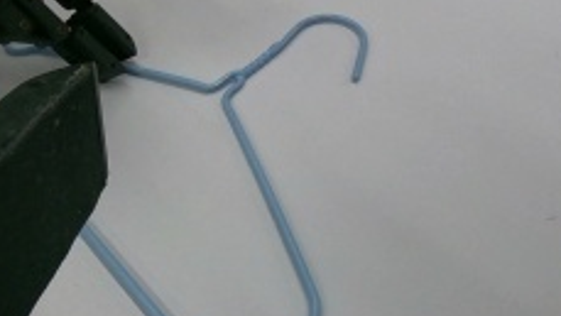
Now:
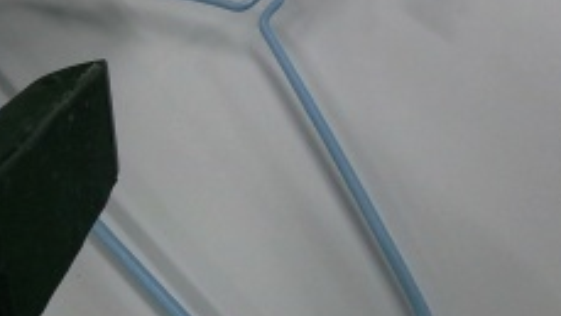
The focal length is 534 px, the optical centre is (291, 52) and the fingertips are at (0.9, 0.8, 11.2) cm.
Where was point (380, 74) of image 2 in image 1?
[315, 139]
